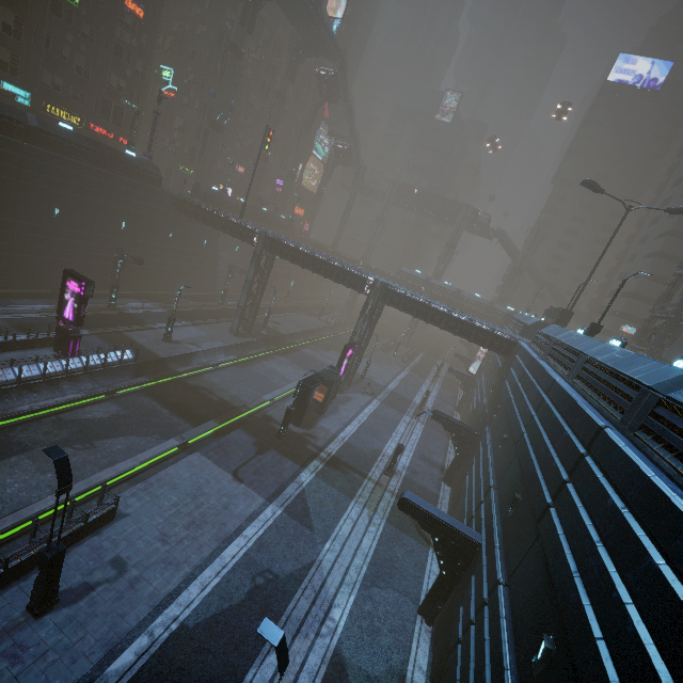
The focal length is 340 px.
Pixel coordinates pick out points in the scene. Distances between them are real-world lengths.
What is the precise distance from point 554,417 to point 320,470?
14.4 metres

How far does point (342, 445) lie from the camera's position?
2608cm

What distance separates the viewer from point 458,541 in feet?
46.6

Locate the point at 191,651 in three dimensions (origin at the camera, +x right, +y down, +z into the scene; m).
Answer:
(-4.94, 10.21, 11.24)

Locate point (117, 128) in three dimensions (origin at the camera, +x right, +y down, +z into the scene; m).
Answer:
(-26.19, -24.94, 40.00)

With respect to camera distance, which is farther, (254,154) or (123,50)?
(254,154)

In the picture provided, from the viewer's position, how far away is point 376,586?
16.0 metres

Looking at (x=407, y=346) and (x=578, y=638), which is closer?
(x=578, y=638)

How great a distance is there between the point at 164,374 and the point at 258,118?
174ft

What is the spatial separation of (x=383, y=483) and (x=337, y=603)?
9.55 m

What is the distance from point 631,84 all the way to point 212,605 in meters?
105

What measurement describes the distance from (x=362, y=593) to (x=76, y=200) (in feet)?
124

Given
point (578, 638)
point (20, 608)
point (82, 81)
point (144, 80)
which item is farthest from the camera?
point (144, 80)

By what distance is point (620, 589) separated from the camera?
6258 mm

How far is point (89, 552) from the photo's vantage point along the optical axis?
12.8 metres

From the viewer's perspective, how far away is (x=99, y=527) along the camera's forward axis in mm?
13773

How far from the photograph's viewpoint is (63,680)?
9.59 meters

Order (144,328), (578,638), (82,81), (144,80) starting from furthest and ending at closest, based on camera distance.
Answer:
(144,80)
(82,81)
(144,328)
(578,638)

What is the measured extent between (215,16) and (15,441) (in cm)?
5557

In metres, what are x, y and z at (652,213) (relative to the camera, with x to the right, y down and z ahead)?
(50.22, -20.59, 55.12)

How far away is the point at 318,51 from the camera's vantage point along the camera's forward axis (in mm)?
50500

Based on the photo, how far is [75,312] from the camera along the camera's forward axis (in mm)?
21812

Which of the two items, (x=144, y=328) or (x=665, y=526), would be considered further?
(x=144, y=328)
